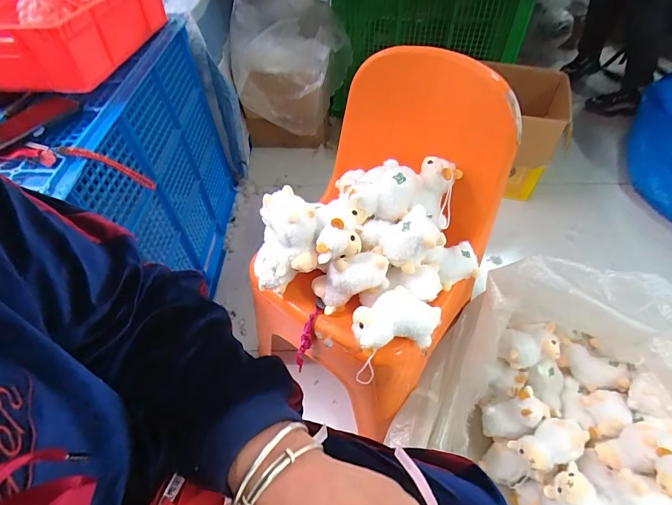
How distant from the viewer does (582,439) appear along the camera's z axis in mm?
609

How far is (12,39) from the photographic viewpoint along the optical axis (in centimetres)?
50.9

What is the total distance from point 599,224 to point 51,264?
4.332ft

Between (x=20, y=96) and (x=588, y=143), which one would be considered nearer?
(x=20, y=96)

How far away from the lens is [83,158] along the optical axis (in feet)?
1.652

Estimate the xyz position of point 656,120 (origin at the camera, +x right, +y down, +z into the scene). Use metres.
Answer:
(1.063, -0.437, 1.206)

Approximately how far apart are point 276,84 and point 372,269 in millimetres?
824

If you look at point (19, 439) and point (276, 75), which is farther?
point (276, 75)

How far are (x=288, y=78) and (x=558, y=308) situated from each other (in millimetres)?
934

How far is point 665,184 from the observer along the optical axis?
3.578ft

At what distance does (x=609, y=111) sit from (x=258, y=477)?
72.28 inches

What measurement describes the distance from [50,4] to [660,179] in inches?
61.68

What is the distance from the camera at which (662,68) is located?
1506 millimetres

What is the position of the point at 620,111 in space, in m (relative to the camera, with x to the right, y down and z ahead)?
(1.140, -0.563, 1.458)

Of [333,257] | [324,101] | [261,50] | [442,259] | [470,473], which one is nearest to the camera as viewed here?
[470,473]

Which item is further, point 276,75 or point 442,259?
point 276,75

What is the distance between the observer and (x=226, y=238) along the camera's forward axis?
1.067m

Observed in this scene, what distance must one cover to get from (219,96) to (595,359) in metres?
1.021

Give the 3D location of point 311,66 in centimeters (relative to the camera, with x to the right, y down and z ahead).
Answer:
(-7.1, -53.3, 104.3)

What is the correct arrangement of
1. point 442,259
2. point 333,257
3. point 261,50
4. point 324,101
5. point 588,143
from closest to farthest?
1. point 333,257
2. point 442,259
3. point 261,50
4. point 324,101
5. point 588,143

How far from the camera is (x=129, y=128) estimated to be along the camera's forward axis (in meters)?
0.621

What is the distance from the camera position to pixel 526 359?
67.9 cm

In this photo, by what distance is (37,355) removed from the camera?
0.214m
